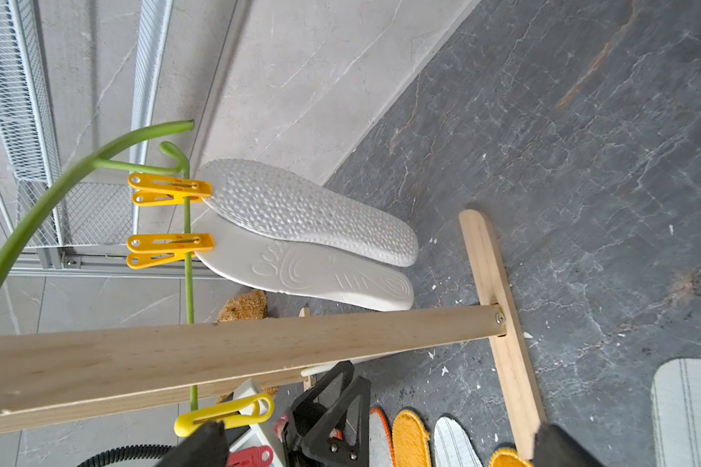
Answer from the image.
To slide the yellow clip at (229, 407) away from the centre of the photo, which side of it should I push, right or left?
=> right
Is 'go left' good advice for getting the gripper to the white insole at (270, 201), judging by the camera view?
=> yes
To bring the yellow clip to the middle of the view, should the viewport pan right or left?
=> left
